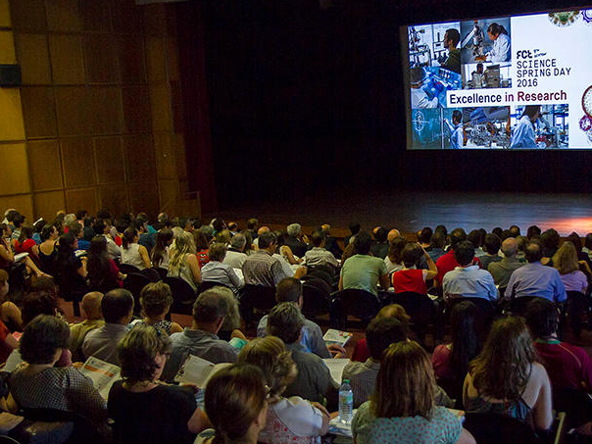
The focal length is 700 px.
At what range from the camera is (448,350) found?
397cm

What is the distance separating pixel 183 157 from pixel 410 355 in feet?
43.1

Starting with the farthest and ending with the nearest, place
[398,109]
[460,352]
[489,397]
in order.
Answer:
[398,109] → [460,352] → [489,397]

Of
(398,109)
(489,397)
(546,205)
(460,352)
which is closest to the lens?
(489,397)

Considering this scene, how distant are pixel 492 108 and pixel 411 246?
9134 mm

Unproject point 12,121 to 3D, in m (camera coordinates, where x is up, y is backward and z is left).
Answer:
(1.94, -13.54, 5.46)

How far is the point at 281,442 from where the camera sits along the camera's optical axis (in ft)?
9.63

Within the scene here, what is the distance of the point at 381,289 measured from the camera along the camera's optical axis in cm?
676

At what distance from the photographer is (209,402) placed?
2469 mm

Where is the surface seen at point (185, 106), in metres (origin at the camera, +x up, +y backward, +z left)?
(2.50, -15.15, 2.38)

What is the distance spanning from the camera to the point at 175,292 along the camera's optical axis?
23.2 ft

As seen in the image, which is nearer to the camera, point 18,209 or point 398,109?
point 18,209

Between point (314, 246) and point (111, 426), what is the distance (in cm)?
454

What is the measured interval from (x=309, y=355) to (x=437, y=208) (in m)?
10.6

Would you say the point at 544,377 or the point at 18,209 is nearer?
the point at 544,377

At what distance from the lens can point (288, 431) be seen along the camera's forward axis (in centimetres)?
294

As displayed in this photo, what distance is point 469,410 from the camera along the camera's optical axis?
11.1 ft

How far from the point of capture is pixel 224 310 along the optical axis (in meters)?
4.18

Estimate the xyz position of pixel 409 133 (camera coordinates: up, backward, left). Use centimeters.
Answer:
(206, -1628, -264)

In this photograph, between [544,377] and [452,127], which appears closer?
[544,377]

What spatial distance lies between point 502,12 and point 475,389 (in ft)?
40.7

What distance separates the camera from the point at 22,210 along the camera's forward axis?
13773 millimetres

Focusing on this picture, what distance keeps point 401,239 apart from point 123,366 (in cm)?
435
